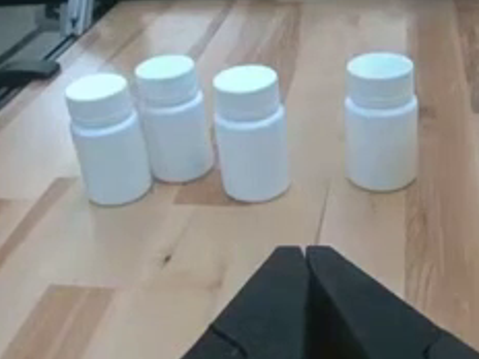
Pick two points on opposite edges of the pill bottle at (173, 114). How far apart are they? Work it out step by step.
Actual size ≈ 7.6 cm
Edges: (162, 55), (185, 179)
Size in pixels = √((185 − 162)² + (179 − 55)²) = 126 px
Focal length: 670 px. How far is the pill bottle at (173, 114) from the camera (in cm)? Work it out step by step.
Distance from the camera = focal length × actual size ÷ size in pixels = 670 × 7.6 ÷ 126 = 40.4 cm
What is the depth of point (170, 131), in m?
0.394
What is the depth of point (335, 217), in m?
0.367
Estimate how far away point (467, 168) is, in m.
0.395
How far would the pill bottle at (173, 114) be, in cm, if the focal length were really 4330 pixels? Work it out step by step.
Distance from the camera = focal length × actual size ÷ size in pixels = 4330 × 7.6 ÷ 126 = 261.2 cm
